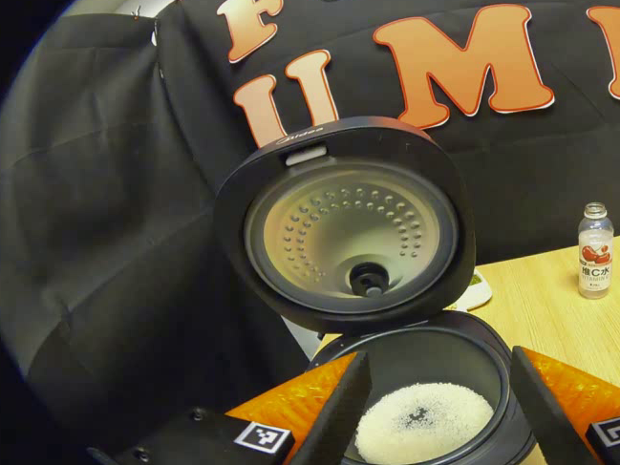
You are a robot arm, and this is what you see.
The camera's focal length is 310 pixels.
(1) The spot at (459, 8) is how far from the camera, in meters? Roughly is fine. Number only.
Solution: 0.42
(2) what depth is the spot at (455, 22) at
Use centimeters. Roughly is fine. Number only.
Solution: 45
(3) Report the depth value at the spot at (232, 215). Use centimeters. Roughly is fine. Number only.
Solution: 26
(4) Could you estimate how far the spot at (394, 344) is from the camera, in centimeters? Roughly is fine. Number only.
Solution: 32
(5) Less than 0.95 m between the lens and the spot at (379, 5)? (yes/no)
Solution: yes
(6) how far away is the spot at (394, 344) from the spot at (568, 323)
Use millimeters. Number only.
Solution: 325
